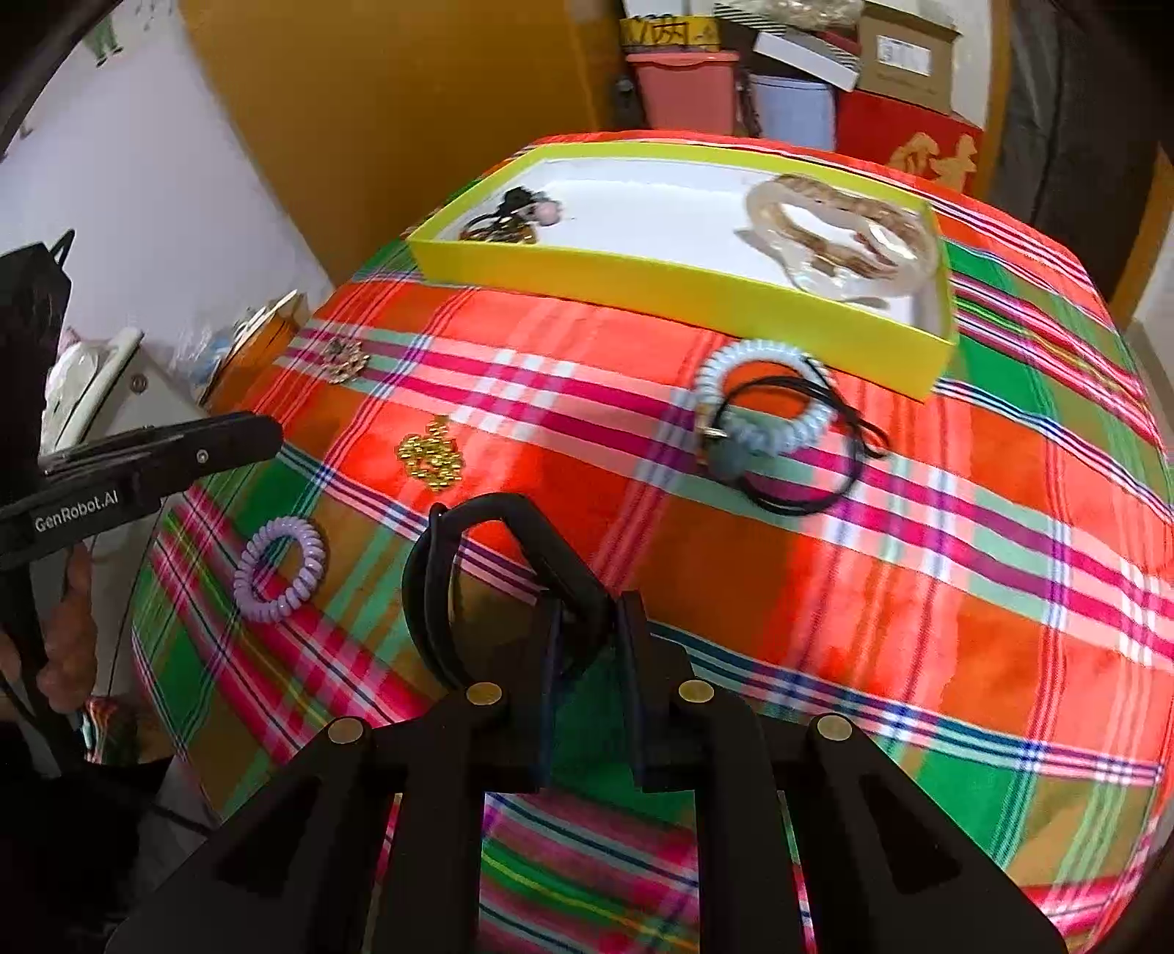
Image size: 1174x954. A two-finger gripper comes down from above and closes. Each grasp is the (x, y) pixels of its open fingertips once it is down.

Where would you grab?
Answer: [[269, 641], [289, 507]]

